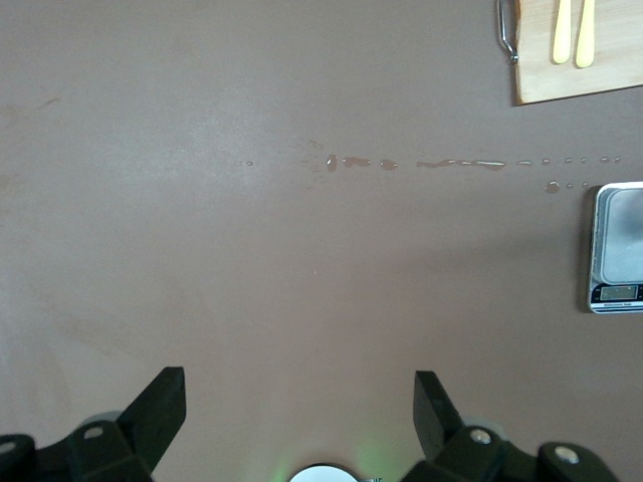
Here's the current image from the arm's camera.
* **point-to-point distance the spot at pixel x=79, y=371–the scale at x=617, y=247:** 90.3 centimeters
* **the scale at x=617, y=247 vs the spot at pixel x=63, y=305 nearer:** the scale at x=617, y=247
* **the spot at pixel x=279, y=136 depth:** 59.2 centimeters
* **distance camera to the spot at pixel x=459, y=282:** 62.7 centimeters
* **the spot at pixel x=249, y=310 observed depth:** 65.2 centimeters
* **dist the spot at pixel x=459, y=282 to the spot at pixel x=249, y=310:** 34.7 centimeters
